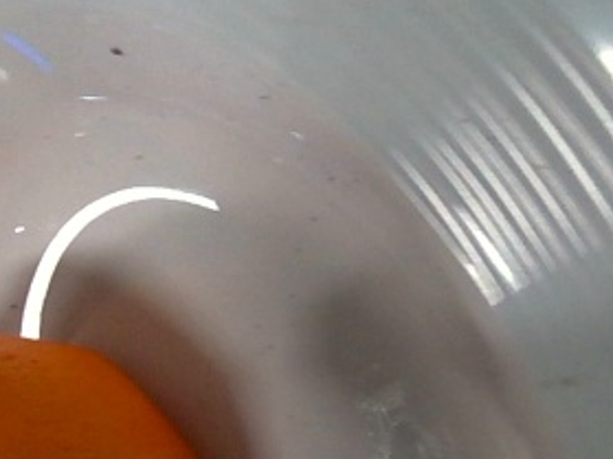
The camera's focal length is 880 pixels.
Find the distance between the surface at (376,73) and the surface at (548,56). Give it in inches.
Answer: 0.7 inches
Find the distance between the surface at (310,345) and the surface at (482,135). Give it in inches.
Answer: 2.2 inches
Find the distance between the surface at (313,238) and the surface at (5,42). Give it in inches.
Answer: 2.1 inches
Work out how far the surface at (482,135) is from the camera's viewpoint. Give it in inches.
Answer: 3.1 inches
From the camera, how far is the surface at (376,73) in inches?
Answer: 3.3 inches
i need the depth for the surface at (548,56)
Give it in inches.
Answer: 2.8 inches
